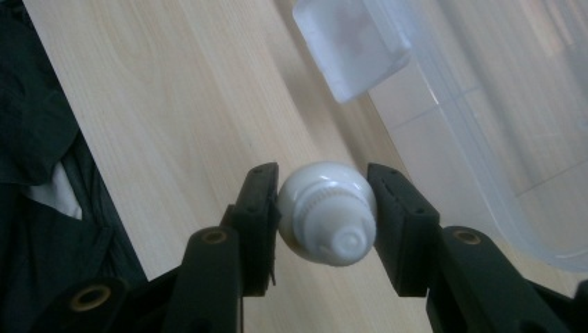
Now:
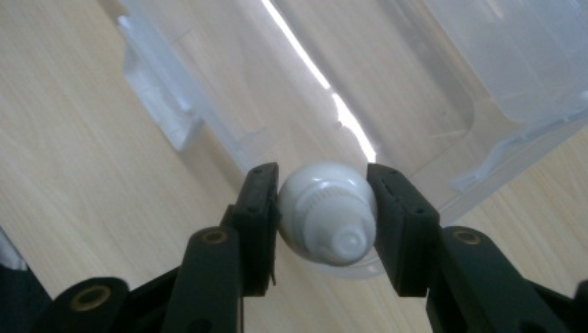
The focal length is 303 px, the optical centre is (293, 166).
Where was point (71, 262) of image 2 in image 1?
[162, 213]
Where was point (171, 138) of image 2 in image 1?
[332, 88]
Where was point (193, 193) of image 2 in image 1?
[309, 161]
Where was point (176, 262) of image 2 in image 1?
hidden
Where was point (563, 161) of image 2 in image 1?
out of view
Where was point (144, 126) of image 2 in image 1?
[270, 80]
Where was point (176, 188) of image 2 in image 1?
[293, 151]
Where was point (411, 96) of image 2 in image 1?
[552, 100]
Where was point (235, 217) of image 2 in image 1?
on the gripper
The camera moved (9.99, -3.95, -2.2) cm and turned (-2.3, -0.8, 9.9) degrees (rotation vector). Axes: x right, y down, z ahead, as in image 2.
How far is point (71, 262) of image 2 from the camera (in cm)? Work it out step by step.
In image 1: (162, 213)
Lens distortion: small
Corrected for the turn = (162, 213) rotated by (2.3, 0.8, -9.9) degrees = (177, 222)
Disparity in x = 177 - 71 = 106 px
Pixels from centre = 177 - 293 = -116 px
Depth = (focal length * move right - pixels from centre * move ahead) / disparity = (303 * 9.99 - (-116) * (-2.2)) / 106 = (3026.97 - 255.2) / 106 = 2771.77 / 106 = 26.1 cm
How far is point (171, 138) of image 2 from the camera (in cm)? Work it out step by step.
In image 1: (332, 88)
Lens distortion: small
Corrected for the turn = (332, 88) rotated by (2.3, 0.8, -9.9) degrees = (322, 69)
Disparity in x = 322 - 171 = 151 px
Pixels from centre = 322 - 293 = 29 px
Depth = (focal length * move right - pixels from centre * move ahead) / disparity = (303 * 9.99 - 29 * (-2.2)) / 151 = (3026.97 - (-63.8)) / 151 = 3090.77 / 151 = 20.5 cm
